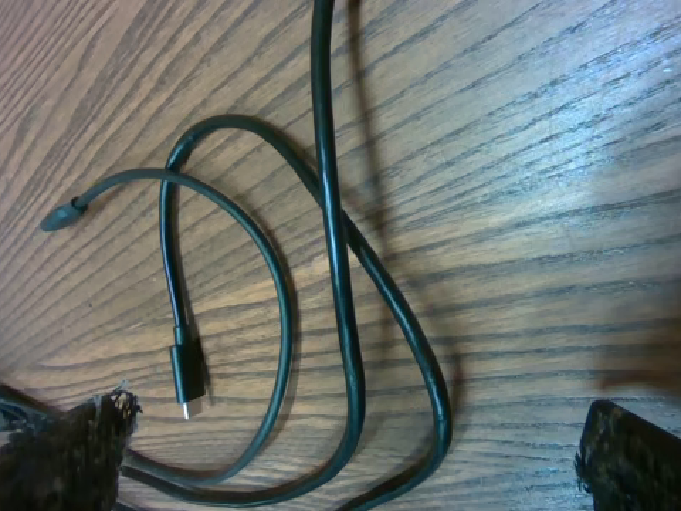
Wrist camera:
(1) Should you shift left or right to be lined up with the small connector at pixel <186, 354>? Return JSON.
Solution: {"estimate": "left"}
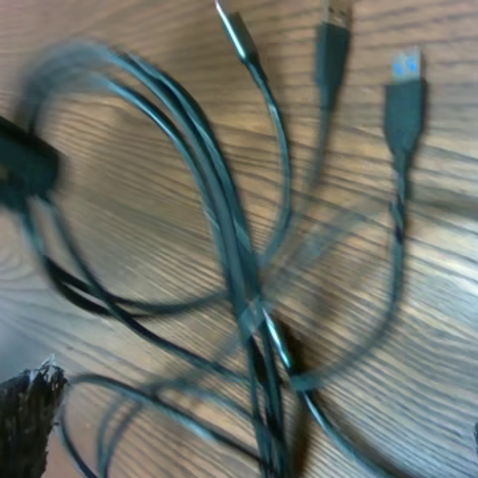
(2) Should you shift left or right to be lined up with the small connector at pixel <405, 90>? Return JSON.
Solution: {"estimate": "right"}
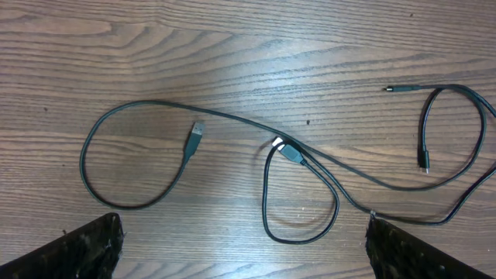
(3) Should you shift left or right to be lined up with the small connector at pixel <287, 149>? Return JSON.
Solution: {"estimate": "right"}
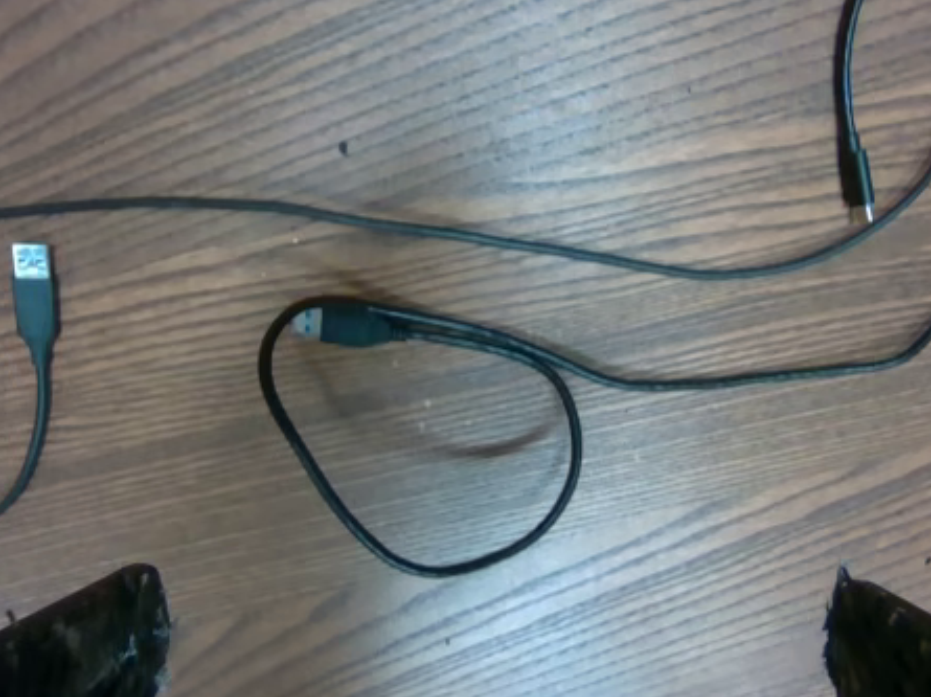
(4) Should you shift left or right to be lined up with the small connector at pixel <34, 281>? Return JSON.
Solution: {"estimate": "left"}
